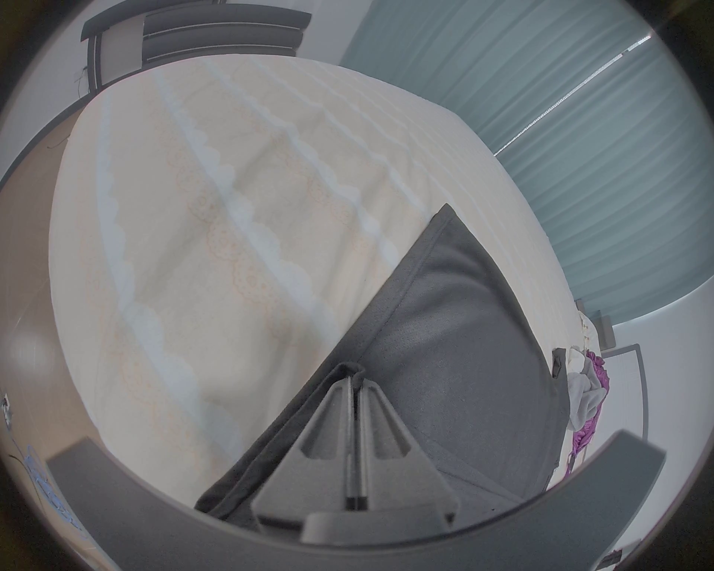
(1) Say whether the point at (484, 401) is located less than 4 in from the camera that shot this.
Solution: No.
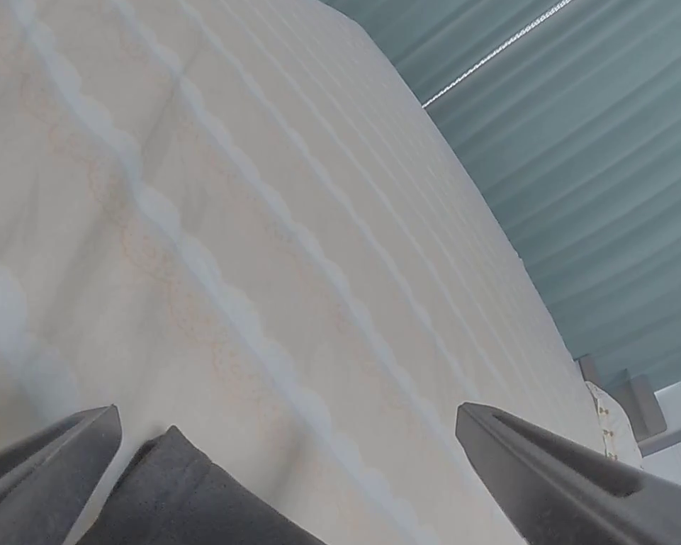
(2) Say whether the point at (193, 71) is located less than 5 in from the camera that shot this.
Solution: No.
